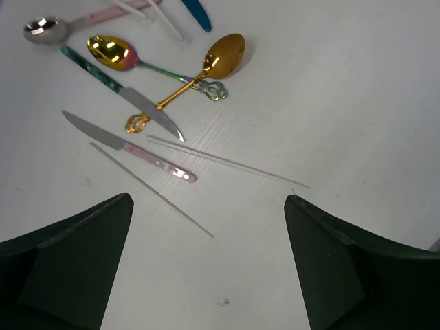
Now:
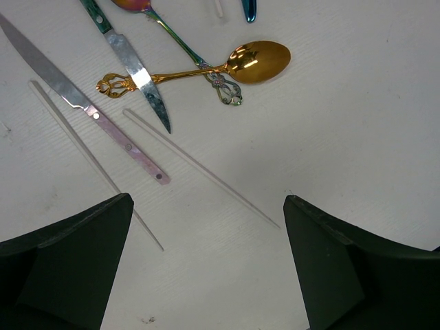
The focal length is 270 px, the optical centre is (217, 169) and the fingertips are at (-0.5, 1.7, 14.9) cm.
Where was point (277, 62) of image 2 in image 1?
[236, 48]
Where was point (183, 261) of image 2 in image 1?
[233, 243]
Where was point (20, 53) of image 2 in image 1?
[79, 129]
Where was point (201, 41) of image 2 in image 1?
[180, 64]
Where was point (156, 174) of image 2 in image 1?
[184, 176]
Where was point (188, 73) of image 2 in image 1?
[180, 91]
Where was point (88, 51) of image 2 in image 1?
[113, 109]
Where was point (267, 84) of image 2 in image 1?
[242, 69]
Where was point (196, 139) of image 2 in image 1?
[205, 137]
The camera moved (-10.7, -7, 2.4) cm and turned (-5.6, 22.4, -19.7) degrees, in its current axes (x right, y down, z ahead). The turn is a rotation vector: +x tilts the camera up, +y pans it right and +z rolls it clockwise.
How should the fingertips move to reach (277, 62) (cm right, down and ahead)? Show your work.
Match in image 1: (236, 48)
Lens distortion: small
With the camera's turn undone = (236, 48) rotated by (5.6, -22.4, 19.7) degrees = (177, 8)
Shift in x = 177 − 277 = -100 px
Pixels from centre = 177 − 217 = -40 px
Depth = (focal length × move right − pixels from centre × move ahead) / shift = (270 × (-10.7) − (-40) × 2.4) / (-100) = (-2889 − (-96)) / (-100) = -2793 / (-100) = 27.9 cm
Right of the camera ≈ 6.3 cm
Down from the camera ≈ -11.2 cm
Offset = (right, down, depth) − fingertips = (6.3, -11.2, 27.9) − (-0.5, 1.7, 14.9) = (6.8, -12.9, 13.0) cm
Is that point where the fingertips would close? no
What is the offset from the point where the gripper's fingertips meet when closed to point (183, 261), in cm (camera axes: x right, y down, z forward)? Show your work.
Match in image 1: (233, 243)
Lens distortion: small
With the camera's turn undone = (233, 243) rotated by (5.6, -22.4, 19.7) degrees = (103, 202)
Shift in x = 103 − 183 = -80 px
Pixels from centre = 103 − 217 = -114 px
Depth = (focal length × move right − pixels from centre × move ahead) / shift = (270 × (-10.7) − (-114) × 2.4) / (-80) = (-2889 − (-273.6)) / (-80) = -2615.4 / (-80) = 32.7 cm
Right of the camera = (x − centre x) × depth / focal length = (183 − 217) × 32.7 / 270 = -4.1 cm
Down from the camera = (y − centre y) × depth / focal length = (261 − 169) × 32.7 / 270 = 11.1 cm
Offset = (right, down, depth) − fingertips = (-4.1, 11.1, 32.7) − (-0.5, 1.7, 14.9) = (-3.6, 9.4, 17.8) cm
Is that point where the fingertips would close? no
